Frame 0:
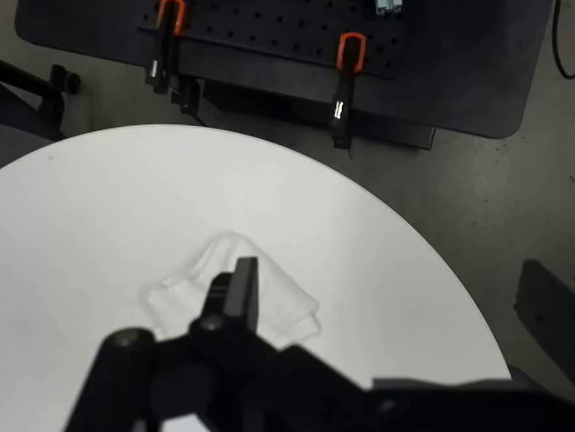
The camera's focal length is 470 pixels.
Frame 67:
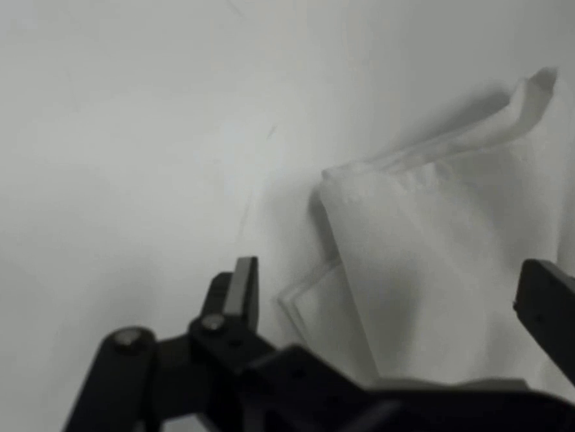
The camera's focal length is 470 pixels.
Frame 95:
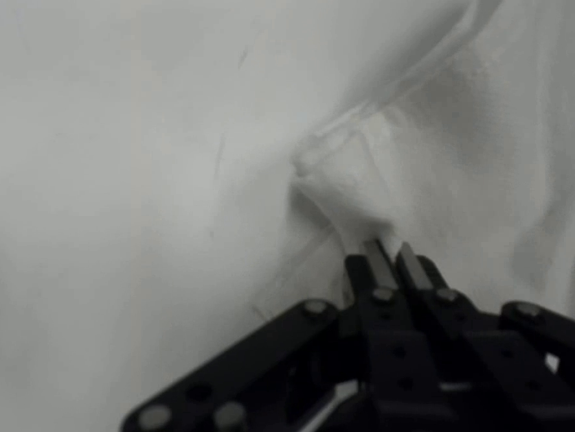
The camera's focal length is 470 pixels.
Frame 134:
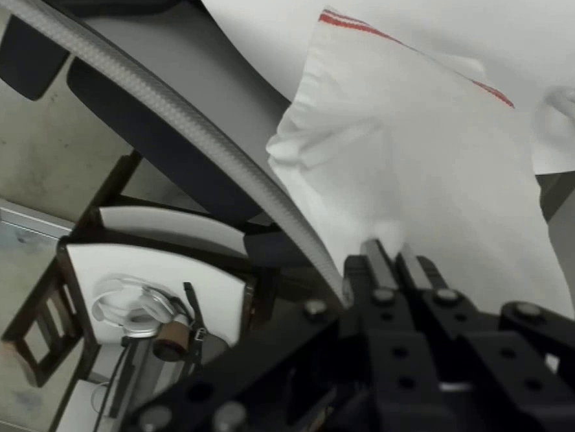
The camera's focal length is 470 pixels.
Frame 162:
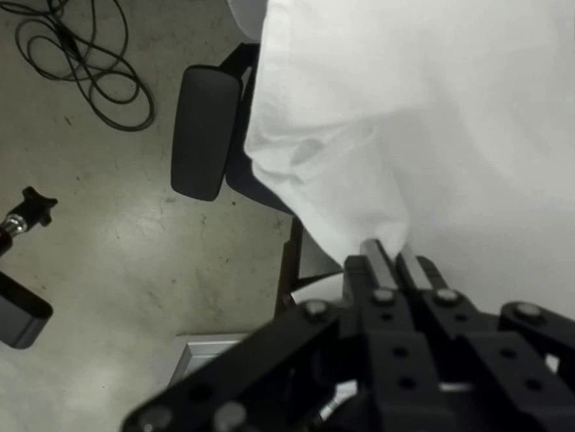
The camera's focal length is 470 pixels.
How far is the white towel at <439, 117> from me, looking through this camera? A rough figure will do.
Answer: 0.2 m.
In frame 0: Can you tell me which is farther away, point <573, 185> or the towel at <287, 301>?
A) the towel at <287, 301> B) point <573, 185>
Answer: B)
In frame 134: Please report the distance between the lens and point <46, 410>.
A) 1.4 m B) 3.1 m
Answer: B)
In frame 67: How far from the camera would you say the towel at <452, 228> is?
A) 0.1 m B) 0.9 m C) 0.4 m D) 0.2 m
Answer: D)
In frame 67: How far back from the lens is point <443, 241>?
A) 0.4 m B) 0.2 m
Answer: B)
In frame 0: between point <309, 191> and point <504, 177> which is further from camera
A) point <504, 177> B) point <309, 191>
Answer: A)
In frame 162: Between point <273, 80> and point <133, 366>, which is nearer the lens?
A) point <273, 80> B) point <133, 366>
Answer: A)
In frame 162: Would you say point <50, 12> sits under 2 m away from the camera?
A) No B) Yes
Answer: B)
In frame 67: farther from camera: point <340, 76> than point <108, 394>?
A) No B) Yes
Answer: B)
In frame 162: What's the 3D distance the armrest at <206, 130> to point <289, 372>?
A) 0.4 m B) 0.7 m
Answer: B)
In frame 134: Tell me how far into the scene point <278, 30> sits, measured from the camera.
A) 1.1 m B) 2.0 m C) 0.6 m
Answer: C)
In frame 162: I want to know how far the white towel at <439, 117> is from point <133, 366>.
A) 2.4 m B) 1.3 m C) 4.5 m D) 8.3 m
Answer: A)
